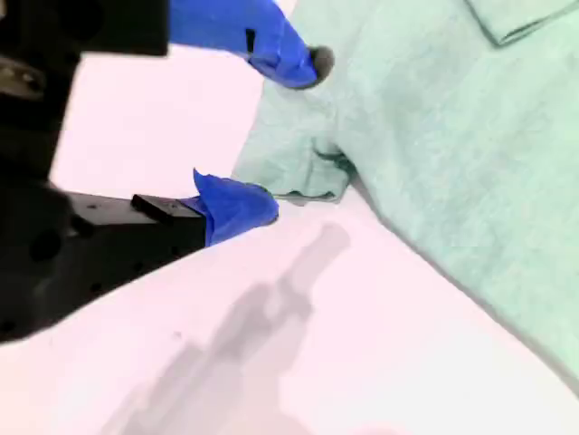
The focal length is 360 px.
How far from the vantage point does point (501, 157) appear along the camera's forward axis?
147mm

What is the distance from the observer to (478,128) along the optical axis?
15.7 centimetres

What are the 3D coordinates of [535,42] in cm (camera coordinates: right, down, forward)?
(11.0, -8.1, 15.9)

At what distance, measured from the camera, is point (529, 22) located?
0.16m

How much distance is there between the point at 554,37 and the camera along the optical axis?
0.510 ft

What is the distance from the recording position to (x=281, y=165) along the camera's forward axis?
7.73 inches

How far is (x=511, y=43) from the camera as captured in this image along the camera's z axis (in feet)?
0.54

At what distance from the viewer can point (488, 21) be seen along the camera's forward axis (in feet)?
0.56

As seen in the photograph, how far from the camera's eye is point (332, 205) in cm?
17.9

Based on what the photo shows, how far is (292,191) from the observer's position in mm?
188

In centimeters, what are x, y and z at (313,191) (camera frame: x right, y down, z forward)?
(1.1, -1.6, 18.3)

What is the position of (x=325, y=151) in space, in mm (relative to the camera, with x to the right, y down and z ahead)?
(17, -37, 186)
